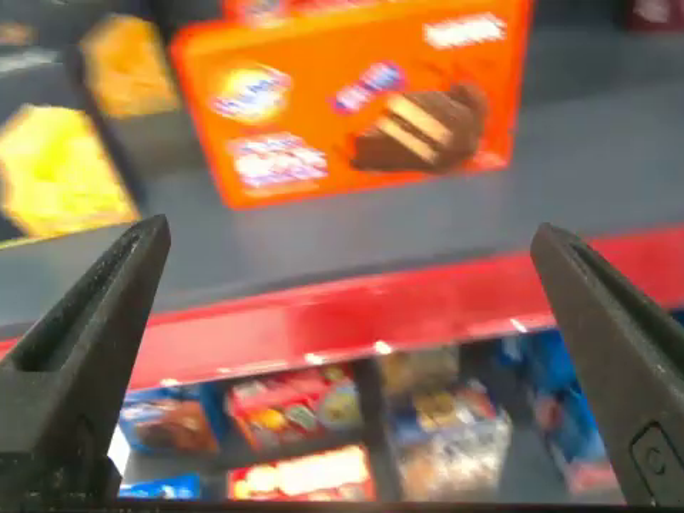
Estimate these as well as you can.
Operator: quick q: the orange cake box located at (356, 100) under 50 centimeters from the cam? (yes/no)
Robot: yes
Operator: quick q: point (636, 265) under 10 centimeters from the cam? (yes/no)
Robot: no
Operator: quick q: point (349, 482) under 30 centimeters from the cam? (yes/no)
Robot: no
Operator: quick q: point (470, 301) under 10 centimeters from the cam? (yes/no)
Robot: no
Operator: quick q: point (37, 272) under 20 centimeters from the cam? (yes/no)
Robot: no
